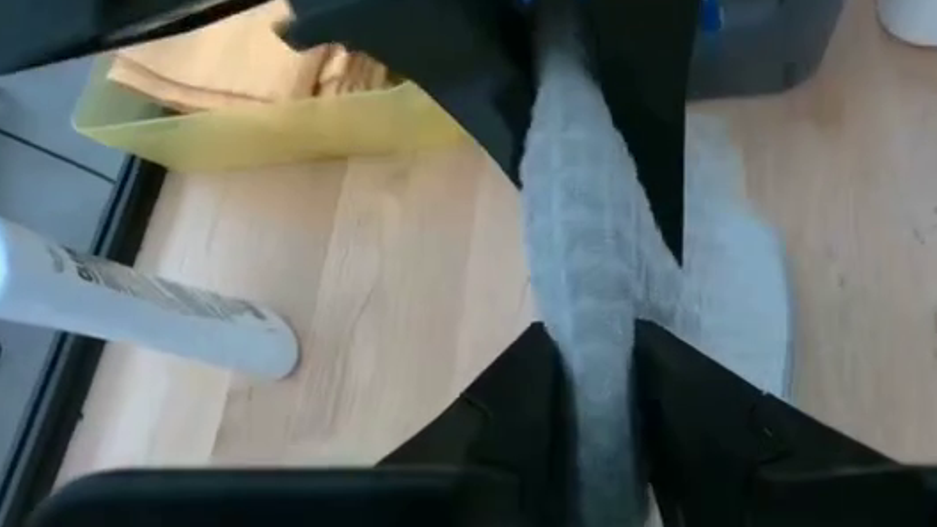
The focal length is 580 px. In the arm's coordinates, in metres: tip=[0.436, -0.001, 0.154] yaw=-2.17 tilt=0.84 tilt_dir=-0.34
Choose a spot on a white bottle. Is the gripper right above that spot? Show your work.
White bottle: pixel (36, 284)
Spot straight below the gripper: (588, 340)
Error right in the image ~ -0.201 m
Error up in the image ~ 0.043 m
Image right, in the arm's axes = (cos(yaw), sin(yaw)) = (cos(-2.17), sin(-2.17)) = (-0.564, -0.826)
Image up, in the arm's axes = (-sin(yaw), cos(yaw)) = (0.826, -0.564)
Move = error right * image right + error up * image up = -0.201 * (-0.564, -0.826) + 0.043 * (0.826, -0.564) = (0.149, 0.142) m
Target = tip + move = (0.436, -0.001) + (0.149, 0.142) = (0.585, 0.141) m
Length of the move = sqrt(0.149**2 + 0.142**2) = 0.206 m
Lined up (within 0.02 m)? 0.206 >= 0.02, so no
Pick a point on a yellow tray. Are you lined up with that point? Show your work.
Yellow tray: pixel (382, 121)
Spot straight below the gripper: (588, 340)
Error right in the image ~ -0.132 m
Error up in the image ~ 0.167 m
Image right, in the arm's axes = (cos(yaw), sin(yaw)) = (cos(-2.17), sin(-2.17)) = (-0.564, -0.826)
Image up, in the arm's axes = (-sin(yaw), cos(yaw)) = (0.826, -0.564)
Move = error right * image right + error up * image up = -0.132 * (-0.564, -0.826) + 0.167 * (0.826, -0.564) = (0.212, 0.015) m
Target = tip + move = (0.436, -0.001) + (0.212, 0.015) = (0.648, 0.014) m
Length of the move = sqrt(0.212**2 + 0.015**2) = 0.213 m
Lined up (within 0.02 m)? 0.213 >= 0.02, so no
